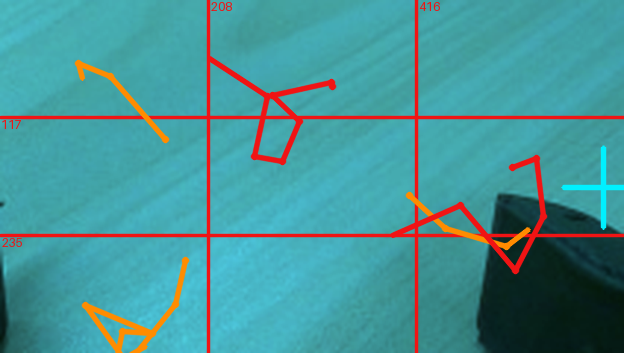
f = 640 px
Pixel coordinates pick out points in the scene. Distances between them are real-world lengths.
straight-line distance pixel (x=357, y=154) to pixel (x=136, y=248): 1.8 inches.
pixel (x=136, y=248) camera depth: 4.3 inches.
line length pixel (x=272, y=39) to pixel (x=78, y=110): 1.8 inches.
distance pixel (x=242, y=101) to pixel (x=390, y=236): 1.5 inches.
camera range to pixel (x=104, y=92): 4.9 inches.
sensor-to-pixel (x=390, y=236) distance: 4.8 inches.
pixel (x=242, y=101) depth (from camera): 5.1 inches.
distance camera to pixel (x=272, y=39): 5.5 inches.
